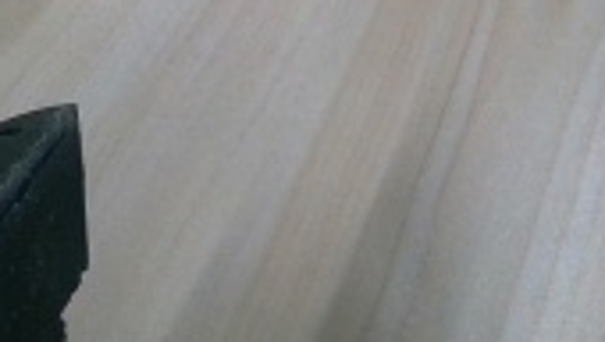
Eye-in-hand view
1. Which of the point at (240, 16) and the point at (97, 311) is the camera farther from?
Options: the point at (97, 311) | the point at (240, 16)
the point at (240, 16)
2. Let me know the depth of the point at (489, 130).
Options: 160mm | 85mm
160mm
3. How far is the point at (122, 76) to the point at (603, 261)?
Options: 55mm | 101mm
101mm
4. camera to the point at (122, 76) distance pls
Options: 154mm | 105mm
154mm
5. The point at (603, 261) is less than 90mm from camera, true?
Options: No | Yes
No
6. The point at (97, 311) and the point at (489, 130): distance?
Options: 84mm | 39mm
84mm
